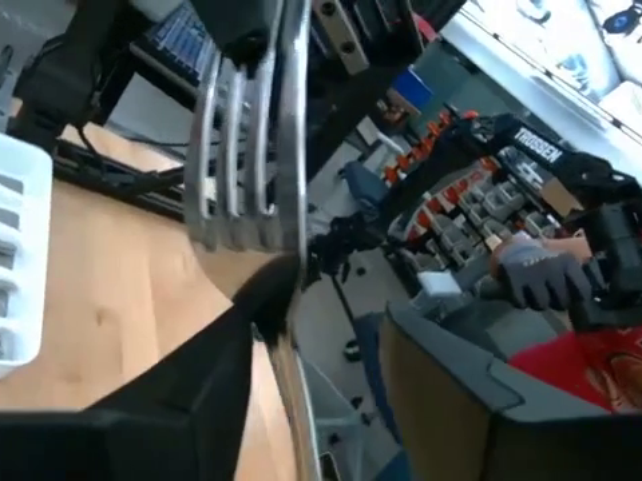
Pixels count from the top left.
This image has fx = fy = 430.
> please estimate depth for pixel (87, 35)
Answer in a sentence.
It's 0.47 metres away.
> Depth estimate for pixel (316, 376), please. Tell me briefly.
1.88 metres or so.
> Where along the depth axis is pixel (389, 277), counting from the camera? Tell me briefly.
3.70 metres or so.
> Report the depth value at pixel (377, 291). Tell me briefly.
About 3.30 metres.
